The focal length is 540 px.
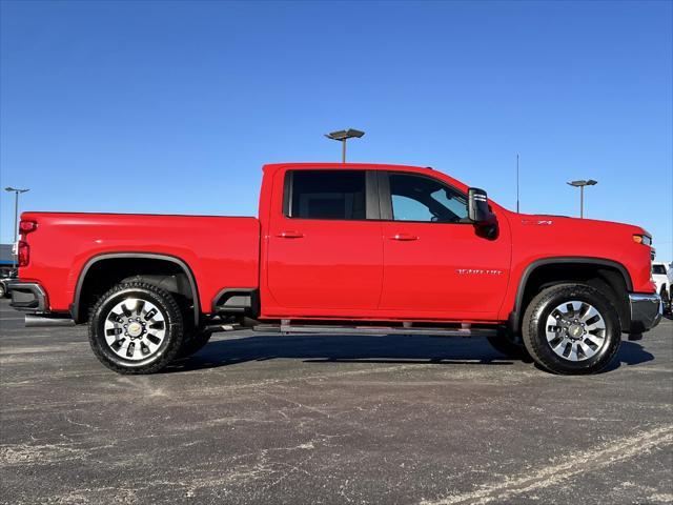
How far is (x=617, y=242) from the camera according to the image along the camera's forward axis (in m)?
5.50

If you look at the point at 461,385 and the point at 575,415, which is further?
the point at 461,385

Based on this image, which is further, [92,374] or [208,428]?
[92,374]

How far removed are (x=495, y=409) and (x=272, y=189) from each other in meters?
3.06

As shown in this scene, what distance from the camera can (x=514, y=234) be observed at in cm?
545

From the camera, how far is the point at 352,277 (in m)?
5.32

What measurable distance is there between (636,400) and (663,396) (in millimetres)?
363

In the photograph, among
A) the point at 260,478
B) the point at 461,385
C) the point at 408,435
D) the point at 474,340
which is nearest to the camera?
the point at 260,478

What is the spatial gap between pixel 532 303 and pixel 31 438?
4.46 m

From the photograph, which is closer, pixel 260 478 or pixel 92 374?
pixel 260 478

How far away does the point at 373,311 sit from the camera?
5441mm

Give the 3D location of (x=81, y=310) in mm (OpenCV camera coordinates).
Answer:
(-2586, 592, 5438)

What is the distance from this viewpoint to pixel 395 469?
2789mm

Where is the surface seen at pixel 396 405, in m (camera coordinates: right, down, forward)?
(0.46, 1.17, 4.09)

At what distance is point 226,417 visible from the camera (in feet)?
12.4

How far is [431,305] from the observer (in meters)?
5.39

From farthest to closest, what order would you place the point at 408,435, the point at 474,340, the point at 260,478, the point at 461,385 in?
the point at 474,340 → the point at 461,385 → the point at 408,435 → the point at 260,478

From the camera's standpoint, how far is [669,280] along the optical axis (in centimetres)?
1658

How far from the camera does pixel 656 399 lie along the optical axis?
442 cm

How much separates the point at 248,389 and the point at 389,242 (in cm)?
195

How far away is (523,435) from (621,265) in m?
2.90

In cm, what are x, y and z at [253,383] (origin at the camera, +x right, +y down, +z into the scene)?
(-76, 120, 492)

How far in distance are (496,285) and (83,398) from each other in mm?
3890
